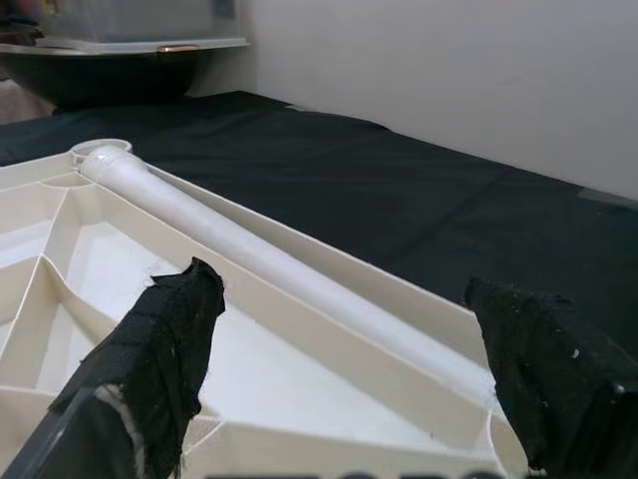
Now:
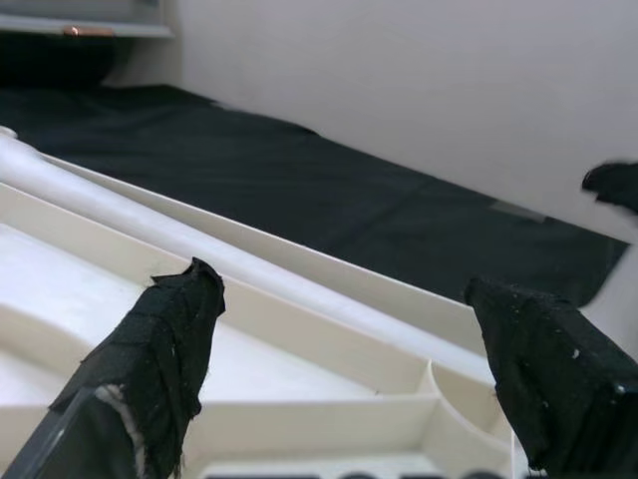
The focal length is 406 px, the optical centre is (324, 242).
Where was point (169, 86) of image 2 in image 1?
[246, 92]
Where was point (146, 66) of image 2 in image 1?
[225, 75]
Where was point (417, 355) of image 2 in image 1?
hidden
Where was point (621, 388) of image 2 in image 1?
on the gripper
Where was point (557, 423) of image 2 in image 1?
on the gripper
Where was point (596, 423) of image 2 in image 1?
on the gripper
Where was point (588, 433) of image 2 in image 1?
on the gripper
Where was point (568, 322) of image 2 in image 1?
on the gripper
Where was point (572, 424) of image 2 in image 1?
on the gripper
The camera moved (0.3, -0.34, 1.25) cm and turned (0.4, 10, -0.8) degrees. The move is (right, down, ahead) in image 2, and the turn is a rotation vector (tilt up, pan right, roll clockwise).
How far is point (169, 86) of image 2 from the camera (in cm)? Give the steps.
Match in image 1: (246, 92)
Lens distortion: small
Corrected for the turn = (246, 92) rotated by (-0.4, -10, 0.8) degrees = (172, 86)
Parallax in x = 172 - 169 = 3 px, too small to triangulate
Depth ≈ 77.3 cm
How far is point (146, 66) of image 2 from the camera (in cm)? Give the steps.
Match in image 1: (225, 75)
Lens distortion: small
Corrected for the turn = (225, 75) rotated by (-0.4, -10, 0.8) degrees = (149, 66)
Parallax in x = 149 - 146 = 3 px, too small to triangulate
Depth ≈ 79.8 cm
